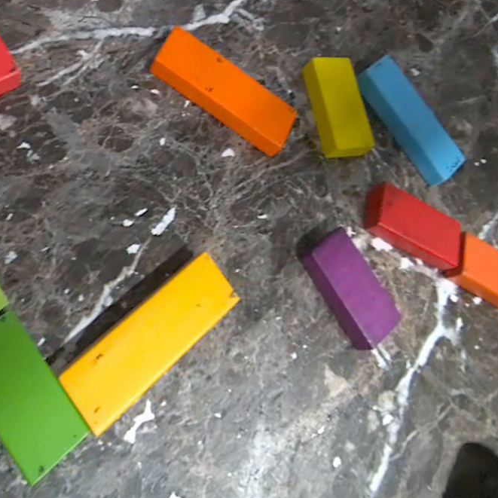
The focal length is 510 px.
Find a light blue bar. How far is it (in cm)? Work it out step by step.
Location: (410, 119)
Edges: (369, 66), (452, 177)
Apparent size = √((452 - 369)² + (177 - 66)²) = 139 px
Physical size ≈ 8.9 cm
Depth = focal length · physical size / apparent size = 510 · 8.9 / 139 = 32.7 cm
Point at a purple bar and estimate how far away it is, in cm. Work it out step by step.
Location: (349, 286)
Edges: (324, 300), (372, 269)
Apparent size = √((372 - 324)² + (300 - 269)²) = 57 px
Physical size ≈ 3.3 cm
Depth = focal length · physical size / apparent size = 510 · 3.3 / 57 = 29.5 cm
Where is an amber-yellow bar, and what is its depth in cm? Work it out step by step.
Location: (148, 341)
Edges: (76, 408), (224, 277)
Apparent size = √((224 - 76)² + (408 - 277)²) = 198 px
Physical size ≈ 8.9 cm
Depth = focal length · physical size / apparent size = 510 · 8.9 / 198 = 22.9 cm
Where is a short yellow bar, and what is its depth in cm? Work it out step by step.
Location: (338, 108)
Edges: (325, 57), (351, 157)
Apparent size = √((351 - 325)² + (157 - 57)²) = 103 px
Physical size ≈ 6.4 cm
Depth = focal length · physical size / apparent size = 510 · 6.4 / 103 = 31.7 cm
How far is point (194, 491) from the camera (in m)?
0.235
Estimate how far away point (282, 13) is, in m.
0.352
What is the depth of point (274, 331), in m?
0.274
